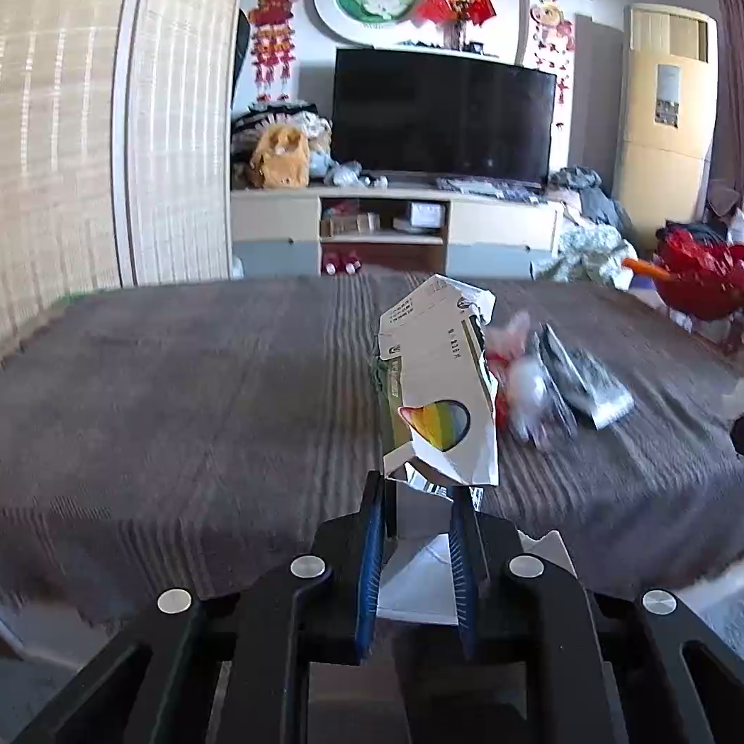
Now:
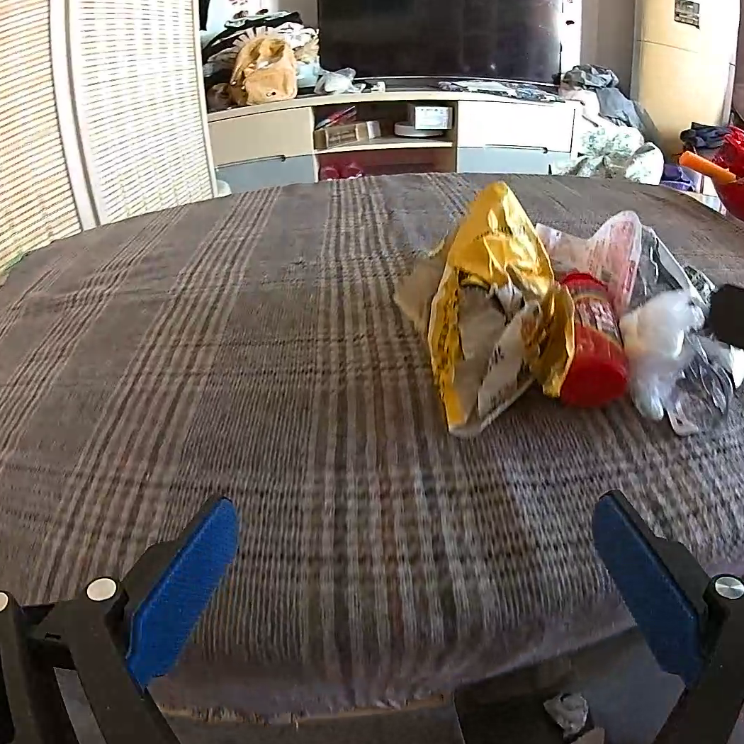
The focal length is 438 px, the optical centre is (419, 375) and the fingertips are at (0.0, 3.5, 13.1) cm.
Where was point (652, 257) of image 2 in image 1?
[541, 341]
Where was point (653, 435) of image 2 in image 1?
[522, 450]
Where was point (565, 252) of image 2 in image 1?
[488, 339]
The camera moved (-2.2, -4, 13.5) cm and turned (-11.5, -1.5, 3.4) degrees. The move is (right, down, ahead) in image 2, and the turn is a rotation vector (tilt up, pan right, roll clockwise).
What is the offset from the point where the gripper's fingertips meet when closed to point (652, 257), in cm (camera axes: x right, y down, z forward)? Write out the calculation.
In image 1: (541, 341)
Lens distortion: too large to triangulate
Depth ≈ 21.8 cm
Right of the camera ≈ 13.3 cm
Down from the camera ≈ -6.7 cm
Offset = (right, down, depth) - fingertips = (13.3, -6.7, 21.8) - (0.0, 3.5, 13.1) = (13.3, -10.2, 8.7) cm
Between the fingers? no
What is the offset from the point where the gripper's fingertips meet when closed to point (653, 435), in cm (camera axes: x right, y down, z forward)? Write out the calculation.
In image 1: (522, 450)
Lens distortion: too large to triangulate
Depth ≈ 17.8 cm
Right of the camera ≈ 10.7 cm
Down from the camera ≈ 2.8 cm
Offset = (right, down, depth) - fingertips = (10.7, 2.8, 17.8) - (0.0, 3.5, 13.1) = (10.7, -0.7, 4.7) cm
Between the fingers? no
